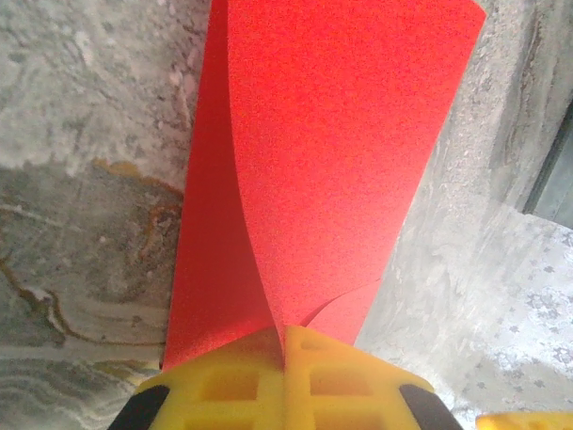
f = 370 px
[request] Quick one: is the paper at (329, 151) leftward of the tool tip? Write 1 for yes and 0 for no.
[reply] 0
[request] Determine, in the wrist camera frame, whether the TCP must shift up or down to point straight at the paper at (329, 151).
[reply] up
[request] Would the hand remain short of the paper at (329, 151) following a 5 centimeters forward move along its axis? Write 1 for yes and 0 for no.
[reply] 0
